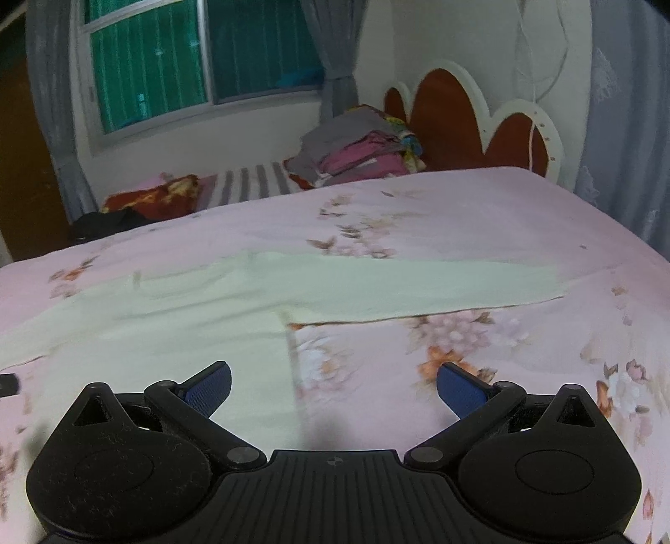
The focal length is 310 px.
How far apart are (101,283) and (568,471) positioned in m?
0.621

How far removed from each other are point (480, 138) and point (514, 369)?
1.140 m

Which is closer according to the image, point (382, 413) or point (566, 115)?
point (382, 413)

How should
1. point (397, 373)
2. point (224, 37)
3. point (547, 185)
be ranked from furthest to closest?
1. point (224, 37)
2. point (547, 185)
3. point (397, 373)

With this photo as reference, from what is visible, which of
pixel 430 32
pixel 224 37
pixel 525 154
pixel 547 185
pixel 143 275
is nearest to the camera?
pixel 143 275

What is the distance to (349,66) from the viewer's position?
5.358 ft

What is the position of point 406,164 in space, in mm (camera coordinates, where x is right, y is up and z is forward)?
(371, 612, 1427)

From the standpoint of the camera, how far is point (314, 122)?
1861 mm

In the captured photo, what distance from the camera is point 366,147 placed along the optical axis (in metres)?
1.377

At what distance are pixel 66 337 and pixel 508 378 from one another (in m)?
0.598

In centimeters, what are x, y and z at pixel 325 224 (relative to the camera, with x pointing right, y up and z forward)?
(-1.0, 11.6, 55.6)

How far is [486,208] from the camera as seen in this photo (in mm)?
576

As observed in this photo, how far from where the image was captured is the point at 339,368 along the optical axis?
31.0 cm

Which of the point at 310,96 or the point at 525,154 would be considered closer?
the point at 525,154

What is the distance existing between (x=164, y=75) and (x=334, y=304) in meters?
2.043

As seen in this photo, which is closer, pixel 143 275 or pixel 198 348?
pixel 198 348

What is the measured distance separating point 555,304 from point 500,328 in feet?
0.366

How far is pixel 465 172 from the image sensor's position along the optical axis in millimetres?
743

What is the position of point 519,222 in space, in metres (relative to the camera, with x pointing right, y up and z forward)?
(0.368, 0.129, 0.525)

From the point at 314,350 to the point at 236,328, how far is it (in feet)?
0.326

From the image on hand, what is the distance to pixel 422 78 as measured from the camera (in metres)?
1.304

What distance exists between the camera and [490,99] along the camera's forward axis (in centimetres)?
99.5

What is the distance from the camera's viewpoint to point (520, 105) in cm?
81.0
